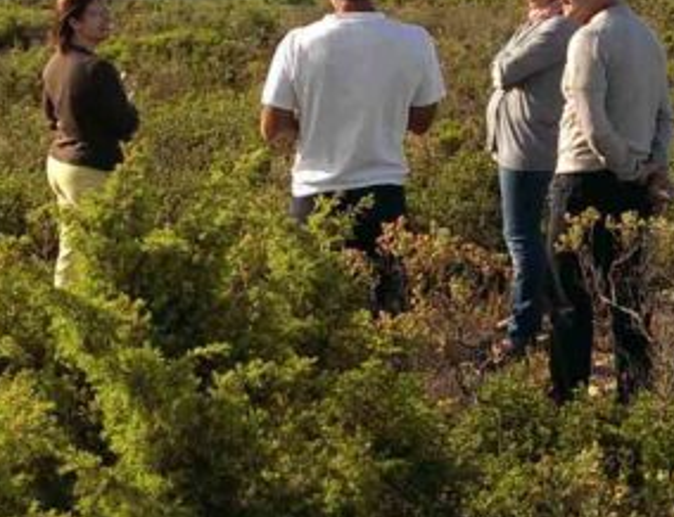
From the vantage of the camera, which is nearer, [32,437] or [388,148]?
[32,437]

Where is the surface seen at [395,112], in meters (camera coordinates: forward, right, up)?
(4.69, 0.23, 0.58)

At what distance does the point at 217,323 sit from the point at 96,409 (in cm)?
43

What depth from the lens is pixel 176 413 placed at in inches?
107

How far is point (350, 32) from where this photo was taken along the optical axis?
15.0 ft

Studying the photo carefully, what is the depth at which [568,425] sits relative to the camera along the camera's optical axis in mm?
4082

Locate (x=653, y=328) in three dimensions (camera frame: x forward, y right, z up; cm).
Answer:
(478, 124, -27)

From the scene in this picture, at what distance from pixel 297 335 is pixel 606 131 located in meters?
1.69

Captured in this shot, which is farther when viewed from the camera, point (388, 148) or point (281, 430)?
point (388, 148)

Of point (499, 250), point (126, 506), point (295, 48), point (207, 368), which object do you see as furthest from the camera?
point (499, 250)

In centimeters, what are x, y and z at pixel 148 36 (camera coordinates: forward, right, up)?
(1502, -245, 288)

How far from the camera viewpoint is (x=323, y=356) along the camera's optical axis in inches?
136

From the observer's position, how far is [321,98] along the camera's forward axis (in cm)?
461

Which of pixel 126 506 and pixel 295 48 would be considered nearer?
pixel 126 506

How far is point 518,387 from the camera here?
420cm

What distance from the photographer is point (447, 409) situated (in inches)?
154

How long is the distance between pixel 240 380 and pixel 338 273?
753 mm

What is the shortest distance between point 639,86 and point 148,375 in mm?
2536

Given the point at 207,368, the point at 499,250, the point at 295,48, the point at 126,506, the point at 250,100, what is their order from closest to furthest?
the point at 126,506 → the point at 207,368 → the point at 295,48 → the point at 499,250 → the point at 250,100

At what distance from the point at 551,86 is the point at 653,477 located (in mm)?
1836

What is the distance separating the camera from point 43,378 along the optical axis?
3.07m

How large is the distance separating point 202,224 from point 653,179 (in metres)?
2.19

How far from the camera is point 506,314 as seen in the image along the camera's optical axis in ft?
18.9
